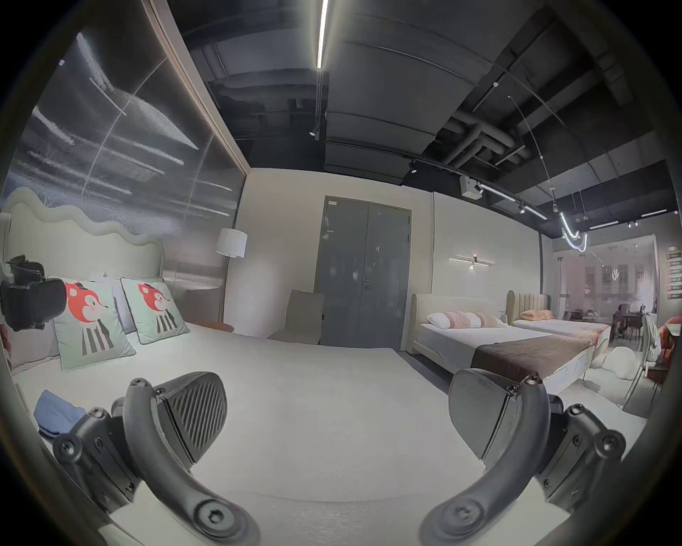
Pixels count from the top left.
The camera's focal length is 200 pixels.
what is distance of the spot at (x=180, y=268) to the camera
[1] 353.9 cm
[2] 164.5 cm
[2]
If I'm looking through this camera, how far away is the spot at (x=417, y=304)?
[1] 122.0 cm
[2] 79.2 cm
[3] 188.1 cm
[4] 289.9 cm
[4]
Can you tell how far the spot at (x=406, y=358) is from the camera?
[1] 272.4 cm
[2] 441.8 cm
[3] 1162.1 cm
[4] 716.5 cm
[1]
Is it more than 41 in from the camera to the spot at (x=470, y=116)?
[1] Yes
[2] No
[1]
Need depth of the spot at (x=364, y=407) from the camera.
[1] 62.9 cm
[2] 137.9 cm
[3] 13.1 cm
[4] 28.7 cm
[1]
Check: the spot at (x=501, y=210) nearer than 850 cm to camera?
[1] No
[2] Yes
[2]
